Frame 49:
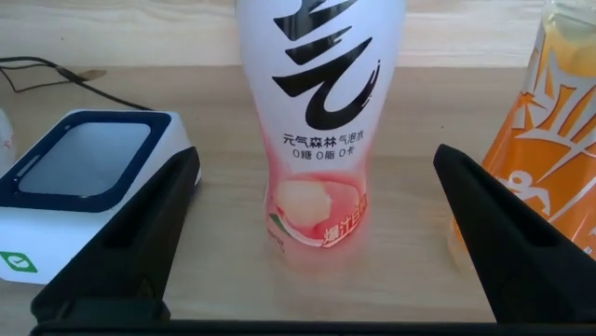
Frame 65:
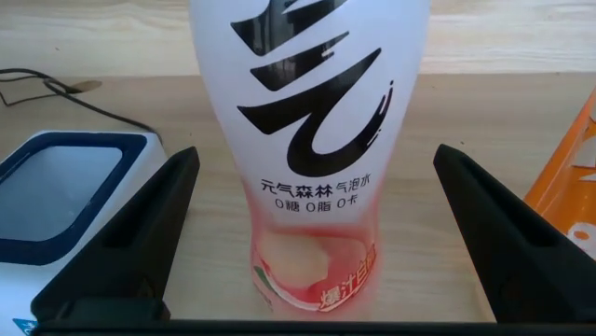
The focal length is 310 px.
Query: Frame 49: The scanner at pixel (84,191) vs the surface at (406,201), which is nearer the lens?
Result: scanner at pixel (84,191)
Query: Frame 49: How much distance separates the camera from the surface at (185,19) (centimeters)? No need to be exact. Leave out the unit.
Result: 44
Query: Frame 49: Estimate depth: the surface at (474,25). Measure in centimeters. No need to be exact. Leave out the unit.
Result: 40
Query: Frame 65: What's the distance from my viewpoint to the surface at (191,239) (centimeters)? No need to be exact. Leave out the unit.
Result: 21
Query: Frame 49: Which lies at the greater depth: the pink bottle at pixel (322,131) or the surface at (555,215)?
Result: surface at (555,215)
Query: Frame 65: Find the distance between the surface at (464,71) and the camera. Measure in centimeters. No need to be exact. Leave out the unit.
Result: 40
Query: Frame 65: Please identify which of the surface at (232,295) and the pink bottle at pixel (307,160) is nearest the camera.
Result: pink bottle at pixel (307,160)
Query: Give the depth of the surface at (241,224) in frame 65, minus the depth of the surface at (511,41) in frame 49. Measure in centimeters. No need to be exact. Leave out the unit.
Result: -19
